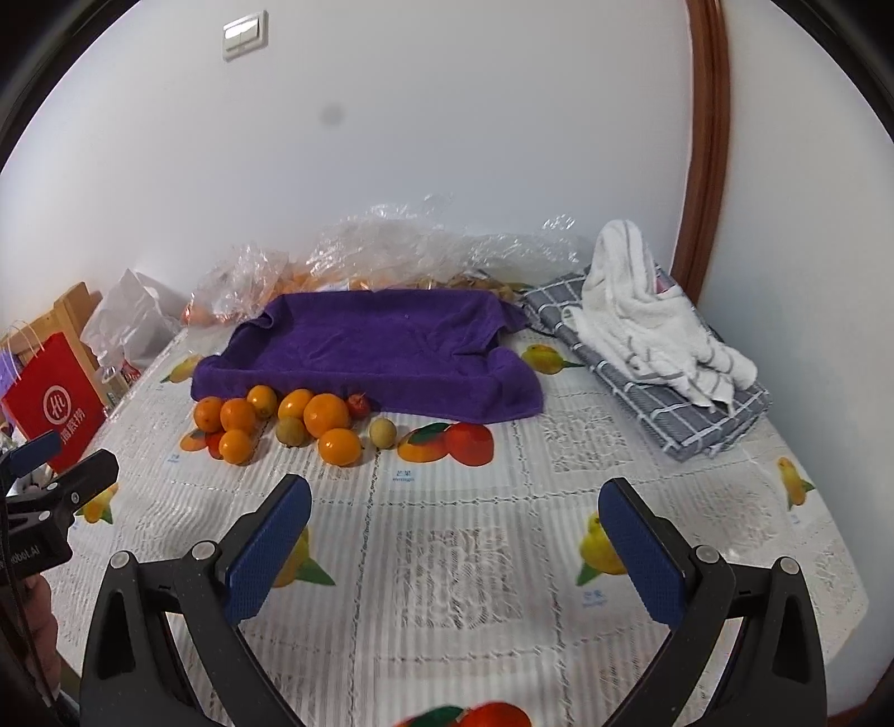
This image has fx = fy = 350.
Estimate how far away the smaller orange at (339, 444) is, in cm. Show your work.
True span ≈ 3.1 cm
Endpoints: (339, 428), (339, 466)
Apparent span = 466 - 428 = 38 px
Distance from the camera = focal length · true span / apparent span = 350 · 3.1 / 38 = 28.6 cm
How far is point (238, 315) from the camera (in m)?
0.464
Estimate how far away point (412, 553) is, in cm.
21.2
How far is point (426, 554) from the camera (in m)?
0.212
